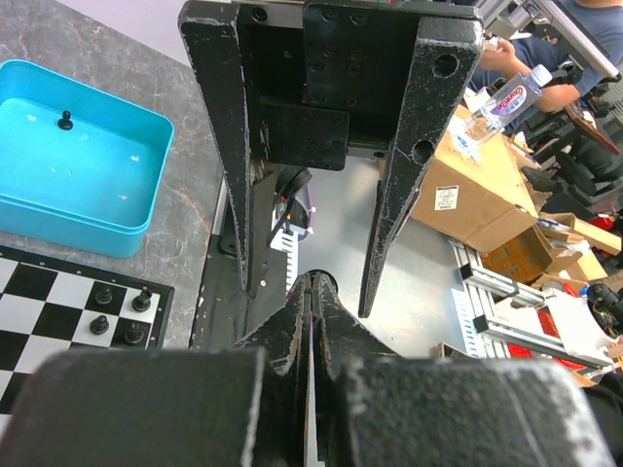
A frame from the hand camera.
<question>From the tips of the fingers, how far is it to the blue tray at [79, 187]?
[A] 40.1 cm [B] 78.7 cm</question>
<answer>A</answer>
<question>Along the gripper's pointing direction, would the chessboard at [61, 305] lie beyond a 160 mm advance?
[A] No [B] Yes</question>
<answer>A</answer>
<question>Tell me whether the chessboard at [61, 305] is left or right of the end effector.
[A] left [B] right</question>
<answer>A</answer>
